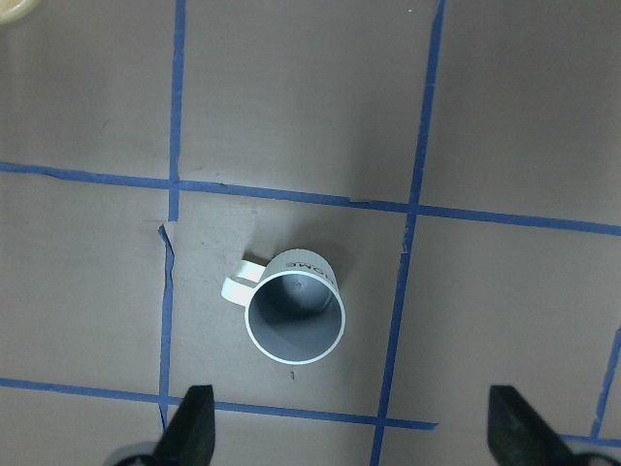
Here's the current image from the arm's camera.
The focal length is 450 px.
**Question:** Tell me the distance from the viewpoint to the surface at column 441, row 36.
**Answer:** 0.424 m

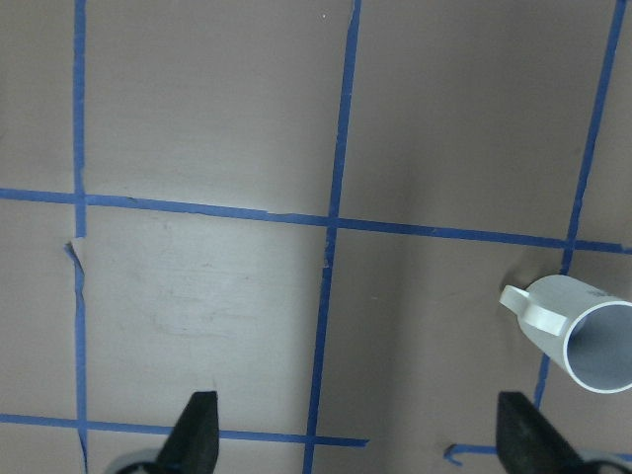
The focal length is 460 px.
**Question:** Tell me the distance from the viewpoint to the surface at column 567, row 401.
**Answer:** 0.503 m

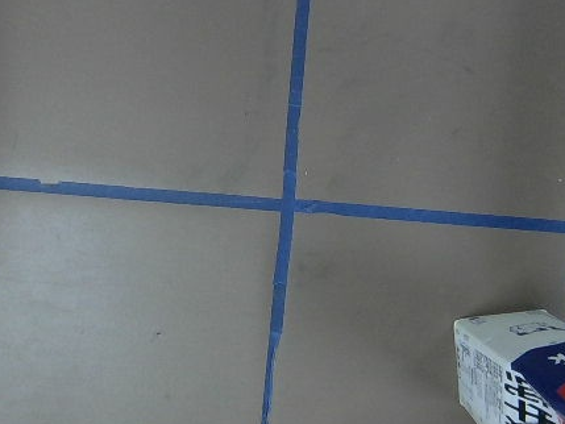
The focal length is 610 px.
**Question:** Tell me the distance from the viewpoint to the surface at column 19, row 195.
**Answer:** 0.471 m

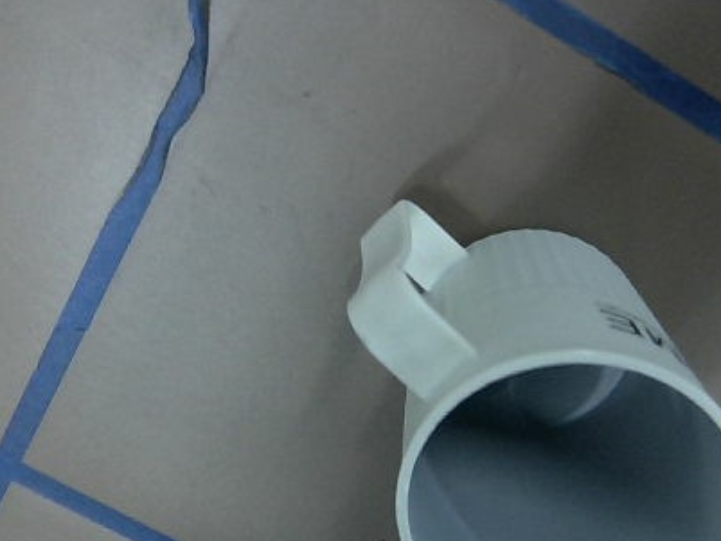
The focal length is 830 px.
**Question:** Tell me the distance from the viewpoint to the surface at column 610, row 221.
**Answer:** 0.268 m

